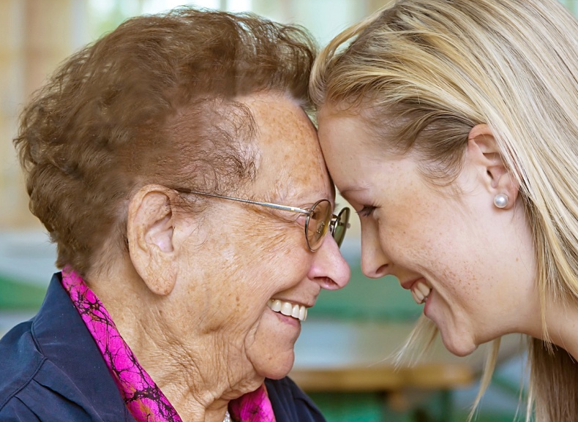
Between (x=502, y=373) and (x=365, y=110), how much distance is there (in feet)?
12.3

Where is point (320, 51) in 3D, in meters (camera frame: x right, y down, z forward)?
(0.04, -0.22, 1.39)

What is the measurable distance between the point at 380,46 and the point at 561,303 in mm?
393

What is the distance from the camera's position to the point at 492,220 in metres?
1.22

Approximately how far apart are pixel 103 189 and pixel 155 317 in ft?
0.57

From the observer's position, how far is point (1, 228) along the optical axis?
531cm

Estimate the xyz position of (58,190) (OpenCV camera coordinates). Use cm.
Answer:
(-29, -3, 128)

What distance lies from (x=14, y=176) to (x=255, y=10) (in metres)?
1.53

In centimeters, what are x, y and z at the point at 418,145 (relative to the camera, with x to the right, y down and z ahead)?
(16, -8, 123)

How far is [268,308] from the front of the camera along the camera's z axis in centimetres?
132

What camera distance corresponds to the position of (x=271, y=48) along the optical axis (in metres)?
1.34

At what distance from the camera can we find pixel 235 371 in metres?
1.31

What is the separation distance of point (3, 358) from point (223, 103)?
1.33 feet

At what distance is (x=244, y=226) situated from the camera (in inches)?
49.8

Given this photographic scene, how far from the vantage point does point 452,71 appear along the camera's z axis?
46.3 inches

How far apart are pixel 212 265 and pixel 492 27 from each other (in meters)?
0.45

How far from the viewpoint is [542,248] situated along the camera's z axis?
3.86 ft

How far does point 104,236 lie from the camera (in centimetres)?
126
